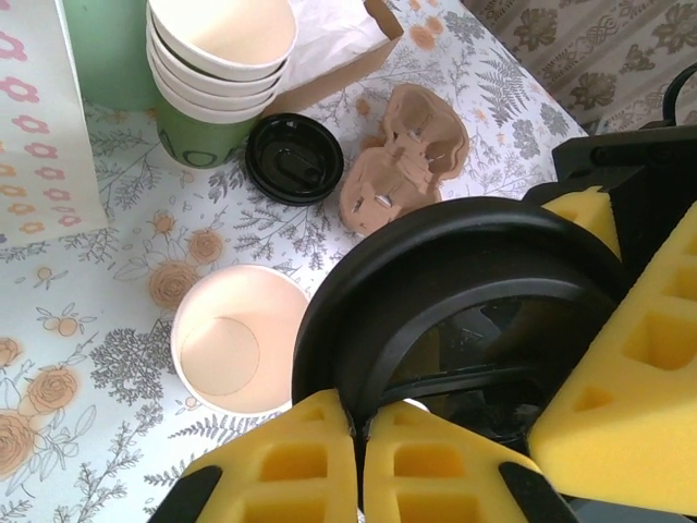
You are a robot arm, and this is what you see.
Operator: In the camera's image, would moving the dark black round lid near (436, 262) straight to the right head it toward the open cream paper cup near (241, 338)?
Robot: no
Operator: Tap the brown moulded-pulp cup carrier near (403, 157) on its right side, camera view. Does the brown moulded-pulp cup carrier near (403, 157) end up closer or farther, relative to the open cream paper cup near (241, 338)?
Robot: closer
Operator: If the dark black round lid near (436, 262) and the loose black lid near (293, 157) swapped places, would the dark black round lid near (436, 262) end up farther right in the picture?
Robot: no
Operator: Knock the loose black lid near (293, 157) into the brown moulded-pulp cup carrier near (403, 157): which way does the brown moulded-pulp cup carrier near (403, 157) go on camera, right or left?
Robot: right
